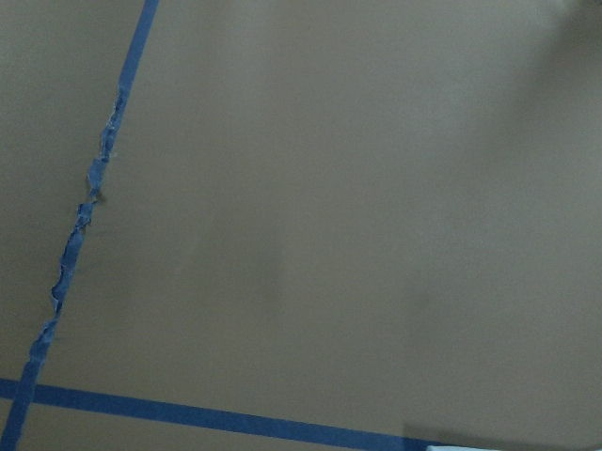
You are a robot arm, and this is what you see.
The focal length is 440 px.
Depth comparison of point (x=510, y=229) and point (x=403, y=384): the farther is point (x=510, y=229).
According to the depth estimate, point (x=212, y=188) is 29.1 cm from the camera.
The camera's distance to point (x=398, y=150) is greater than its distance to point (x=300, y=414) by 6.3 cm.
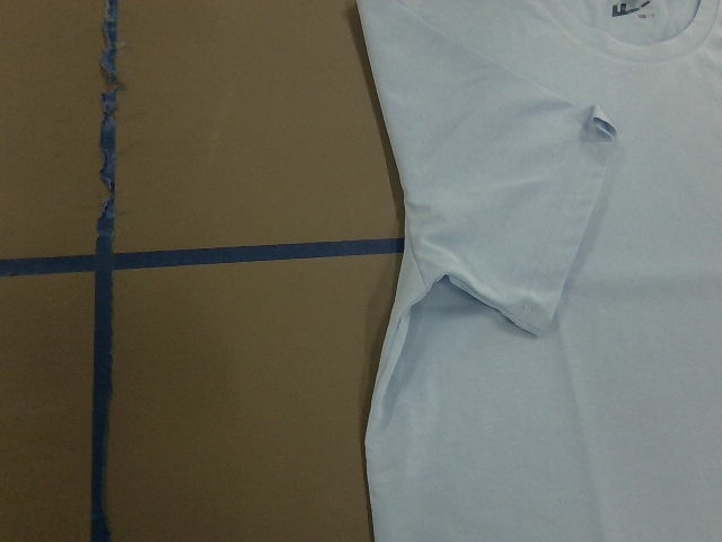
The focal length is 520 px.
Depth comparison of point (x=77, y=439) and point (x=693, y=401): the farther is point (x=693, y=401).
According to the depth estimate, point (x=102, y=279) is 30.2 cm from the camera.
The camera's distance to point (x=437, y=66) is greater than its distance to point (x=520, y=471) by 7.4 cm.
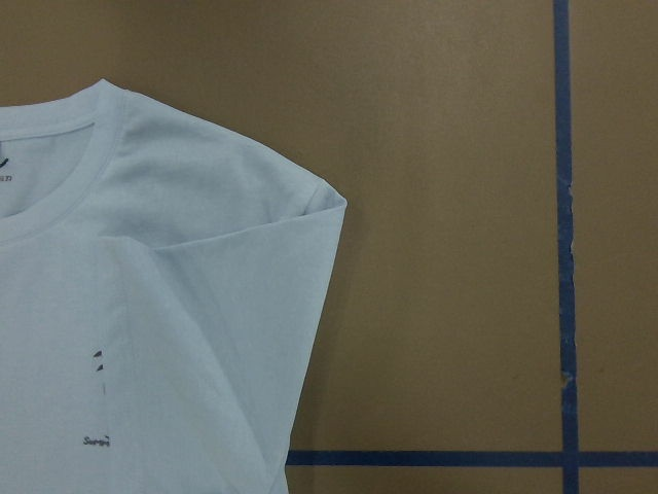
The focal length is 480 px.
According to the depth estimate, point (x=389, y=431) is 30.8 cm from the camera.
